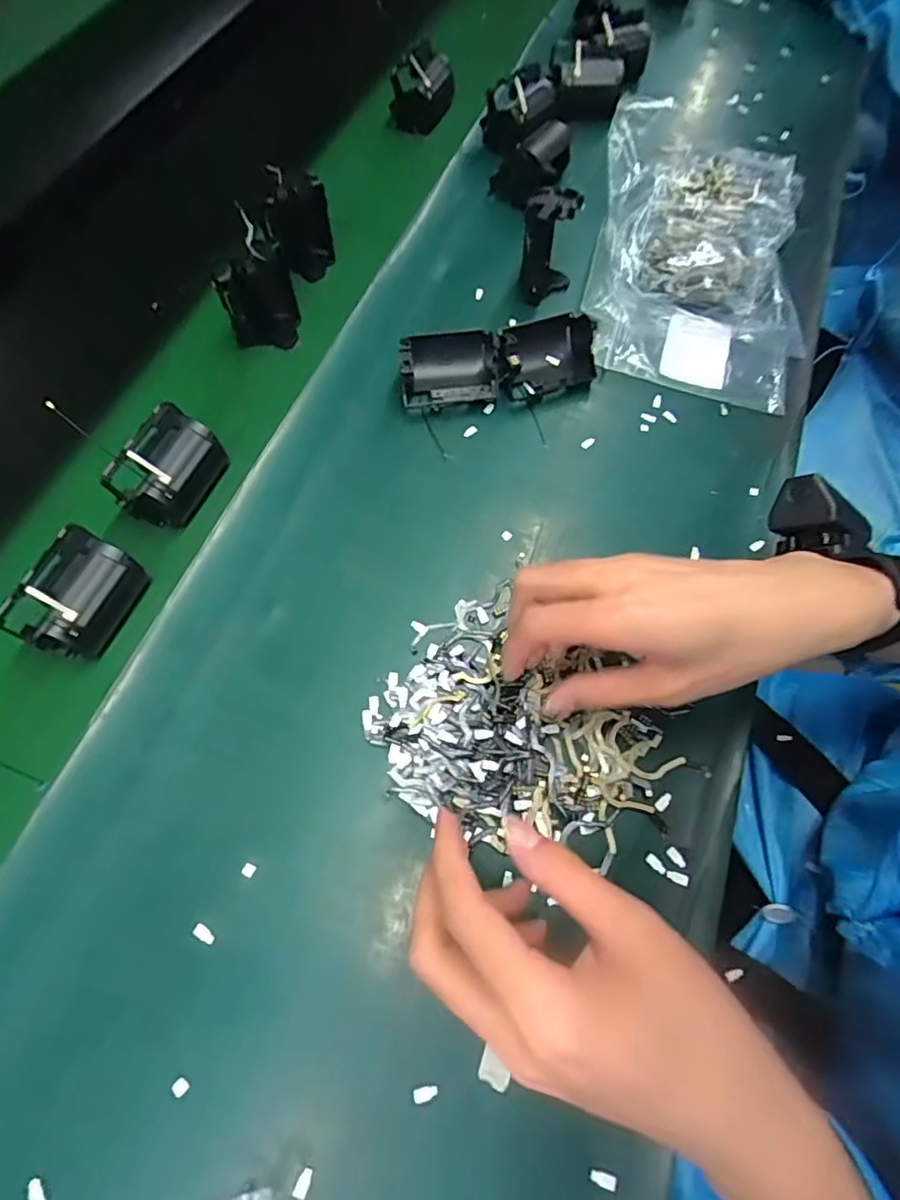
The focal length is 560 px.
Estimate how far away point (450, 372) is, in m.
0.398
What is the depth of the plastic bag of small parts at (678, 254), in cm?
48.9
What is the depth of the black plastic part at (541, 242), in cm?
44.9
